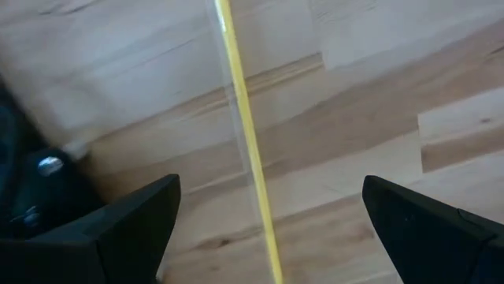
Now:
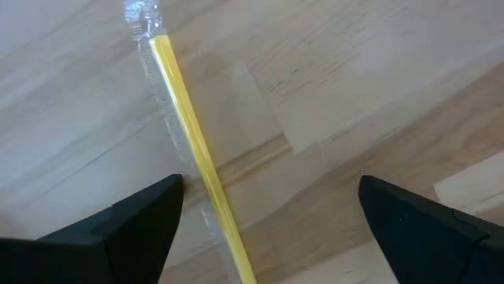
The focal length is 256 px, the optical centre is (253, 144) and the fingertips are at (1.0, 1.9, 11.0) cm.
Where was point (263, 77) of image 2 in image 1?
[317, 5]
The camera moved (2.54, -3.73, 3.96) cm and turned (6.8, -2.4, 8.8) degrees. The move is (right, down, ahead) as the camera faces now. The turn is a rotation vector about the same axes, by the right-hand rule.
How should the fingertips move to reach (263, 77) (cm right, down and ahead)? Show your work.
Match in image 1: (317, 5)
Lens distortion: small
Without the rotation = (317, 5) rotated by (-6.8, 2.4, -8.8) degrees = (306, 33)
Parallax in y = 33 - 77 = -44 px
Pixels from centre = 33 - 144 = -111 px
Depth = (focal length * move down - pixels from centre * move ahead) / parallax = (256 * (-3.73) - (-111) * 3.96) / (-44) = (-954.88 - (-439.56)) / (-44) = -515.32 / (-44) = 11.7 cm
Right of the camera = (x - centre x) * depth / focal length = (263 - 253) * 11.7 / 256 = 0.5 cm
Down from the camera = (y - centre y) * depth / focal length = (77 - 144) * 11.7 / 256 = -3.1 cm
Offset = (right, down, depth) - fingertips = (0.5, -3.1, 11.7) - (1.0, 1.9, 11.0) = (-0.5, -5.0, 0.7) cm
If I closed now, would that point be between the fingertips? no
